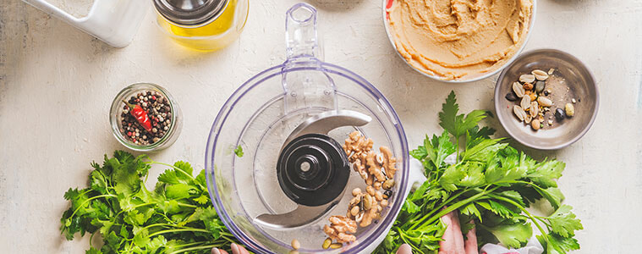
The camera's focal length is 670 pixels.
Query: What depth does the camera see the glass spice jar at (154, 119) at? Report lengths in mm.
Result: 590 mm.
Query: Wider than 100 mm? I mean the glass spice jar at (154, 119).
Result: No.
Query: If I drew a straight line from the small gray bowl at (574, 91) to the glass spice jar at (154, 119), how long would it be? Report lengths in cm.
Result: 37.4 cm.
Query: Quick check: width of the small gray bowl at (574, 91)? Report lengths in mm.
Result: 93 mm.
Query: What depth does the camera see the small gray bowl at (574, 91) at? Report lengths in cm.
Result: 60.5 cm.
